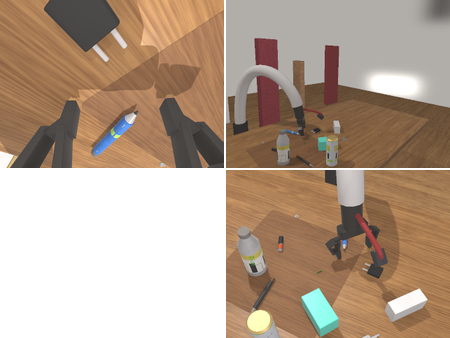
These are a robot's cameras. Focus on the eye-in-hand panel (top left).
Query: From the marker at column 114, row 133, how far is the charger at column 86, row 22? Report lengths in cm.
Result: It comes to 14.4 cm.
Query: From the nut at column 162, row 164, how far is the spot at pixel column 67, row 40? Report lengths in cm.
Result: It comes to 31.2 cm.
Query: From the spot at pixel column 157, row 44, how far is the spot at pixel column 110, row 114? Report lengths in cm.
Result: It comes to 10.6 cm.
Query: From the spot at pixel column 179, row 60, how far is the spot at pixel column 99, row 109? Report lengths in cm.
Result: It comes to 10.8 cm.
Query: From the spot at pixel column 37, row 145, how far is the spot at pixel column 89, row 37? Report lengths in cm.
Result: It comes to 9.2 cm.
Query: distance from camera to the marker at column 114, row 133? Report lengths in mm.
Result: Around 168 mm.
